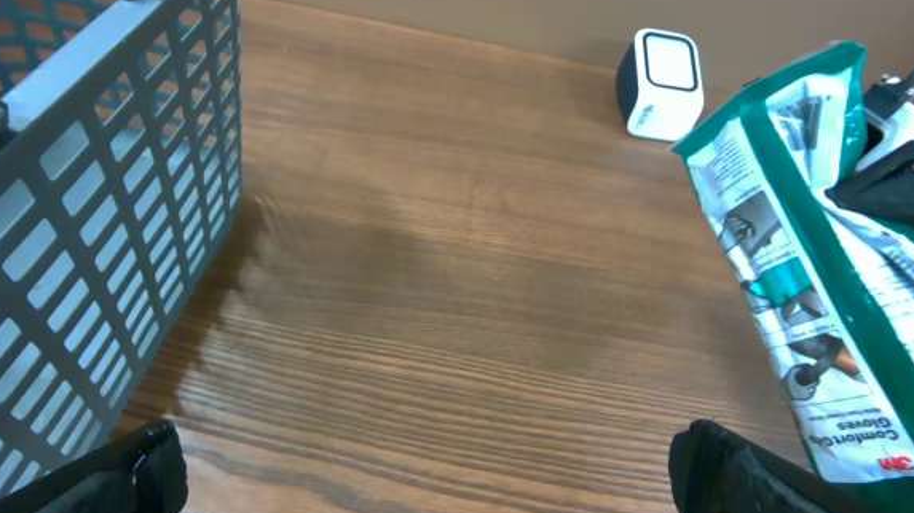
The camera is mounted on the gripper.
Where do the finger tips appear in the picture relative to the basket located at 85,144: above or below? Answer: below
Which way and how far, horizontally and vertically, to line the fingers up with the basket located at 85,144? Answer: left: 153 mm, up: 21 mm
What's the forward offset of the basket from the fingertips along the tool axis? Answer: 154 mm
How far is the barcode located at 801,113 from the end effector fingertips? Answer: 328 mm
